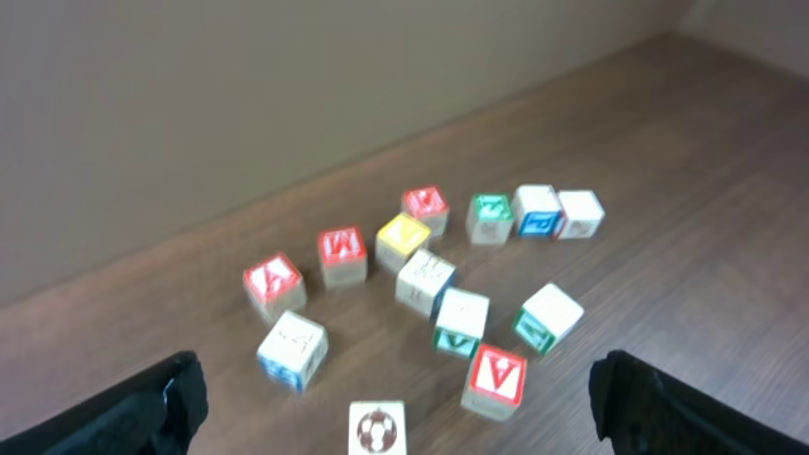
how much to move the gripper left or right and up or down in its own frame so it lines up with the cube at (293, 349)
left 2.6 inches, down 3.9 inches
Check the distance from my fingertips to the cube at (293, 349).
~6.5 inches
